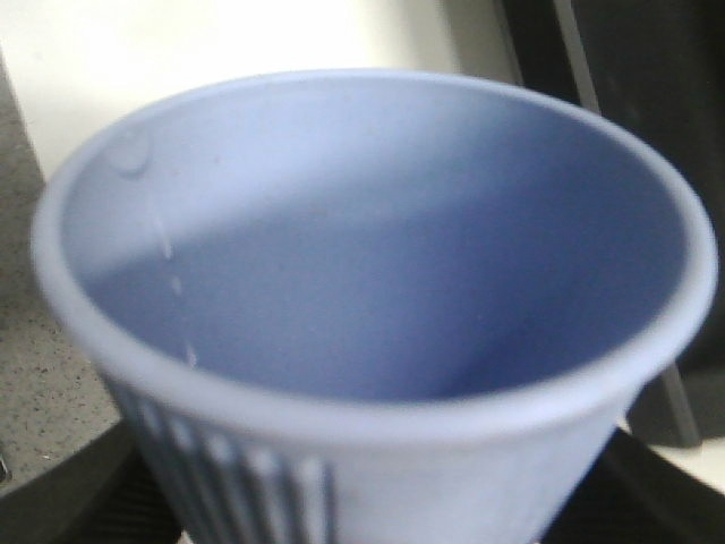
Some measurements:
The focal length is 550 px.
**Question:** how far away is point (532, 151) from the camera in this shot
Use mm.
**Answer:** 107 millimetres

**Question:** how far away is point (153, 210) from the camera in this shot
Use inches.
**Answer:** 4 inches

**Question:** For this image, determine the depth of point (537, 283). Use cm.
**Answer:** 11 centimetres

